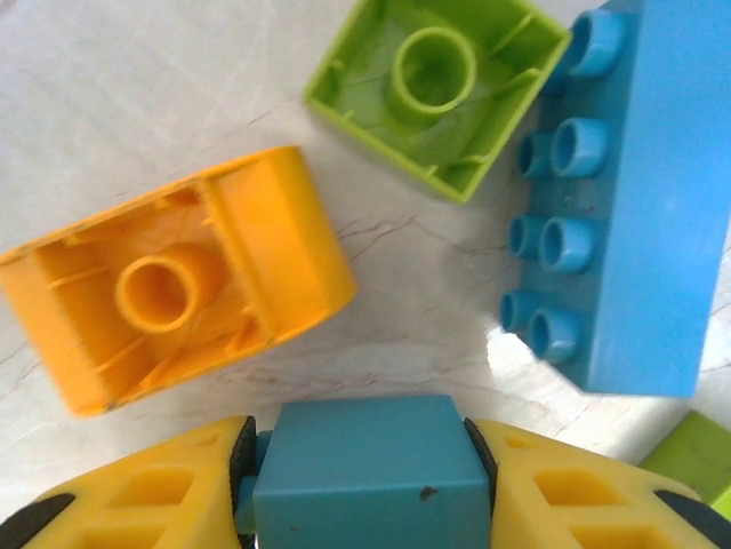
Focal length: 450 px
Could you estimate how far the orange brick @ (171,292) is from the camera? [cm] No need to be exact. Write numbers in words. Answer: Eight centimetres.
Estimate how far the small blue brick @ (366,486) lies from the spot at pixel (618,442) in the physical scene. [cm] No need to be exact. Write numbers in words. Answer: Seven centimetres.
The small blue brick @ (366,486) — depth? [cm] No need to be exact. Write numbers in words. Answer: Seven centimetres.
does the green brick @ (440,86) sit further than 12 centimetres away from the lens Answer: No.
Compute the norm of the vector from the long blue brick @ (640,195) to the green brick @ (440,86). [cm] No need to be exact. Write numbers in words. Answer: Four centimetres.
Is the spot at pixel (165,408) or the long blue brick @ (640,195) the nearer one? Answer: The long blue brick @ (640,195).
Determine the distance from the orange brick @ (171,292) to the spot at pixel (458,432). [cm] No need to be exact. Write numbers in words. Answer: Six centimetres.
